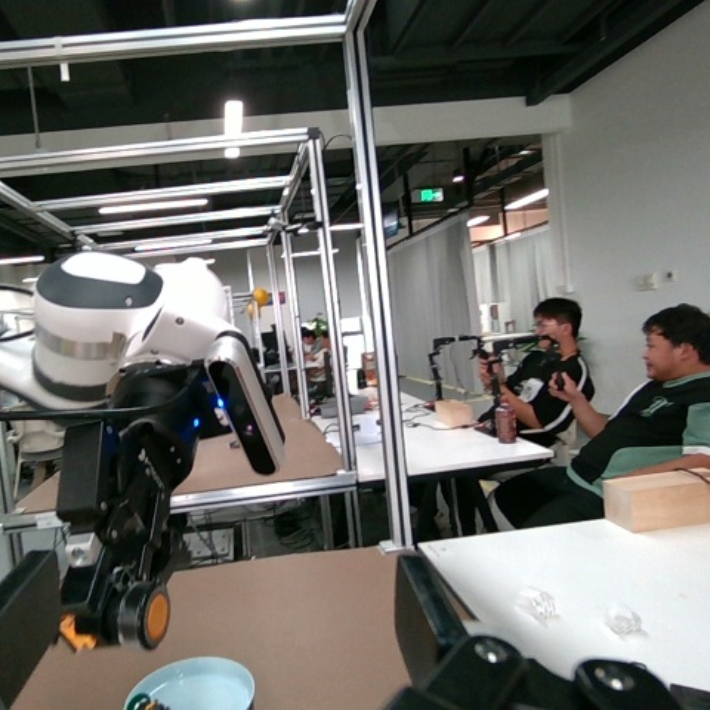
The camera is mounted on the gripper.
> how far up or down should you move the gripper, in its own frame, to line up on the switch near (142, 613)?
down 17.2cm
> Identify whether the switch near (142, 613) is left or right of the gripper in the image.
left
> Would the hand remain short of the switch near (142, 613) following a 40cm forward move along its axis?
nope
